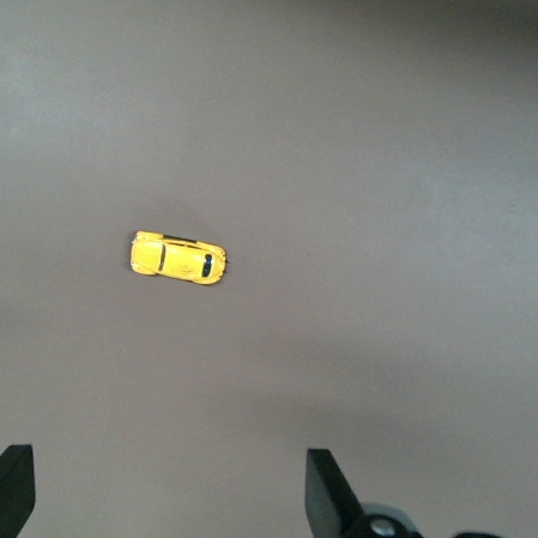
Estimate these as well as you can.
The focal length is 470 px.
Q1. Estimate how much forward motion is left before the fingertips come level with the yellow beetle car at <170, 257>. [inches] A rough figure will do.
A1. 14 inches.

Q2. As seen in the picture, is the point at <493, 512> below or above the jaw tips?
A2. The point at <493, 512> appears below the jaw tips in the picture.

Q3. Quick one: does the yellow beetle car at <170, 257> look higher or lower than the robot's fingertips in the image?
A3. In the image, the yellow beetle car at <170, 257> appears higher than the robot's fingertips.

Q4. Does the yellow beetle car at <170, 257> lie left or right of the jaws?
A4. Pretty sure it's left.

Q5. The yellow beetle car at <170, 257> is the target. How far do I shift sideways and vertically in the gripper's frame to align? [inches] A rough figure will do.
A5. Move the gripper 1 inch left and 2 inches up.

